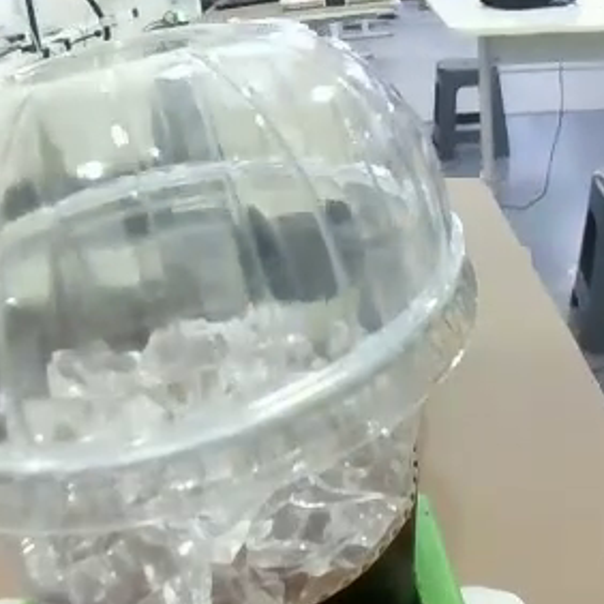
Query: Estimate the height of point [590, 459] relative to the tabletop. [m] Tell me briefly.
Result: Point [590, 459] is 0.000 m above the tabletop.
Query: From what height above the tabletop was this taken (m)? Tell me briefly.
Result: The lens's height over the tabletop is 0.258 m.
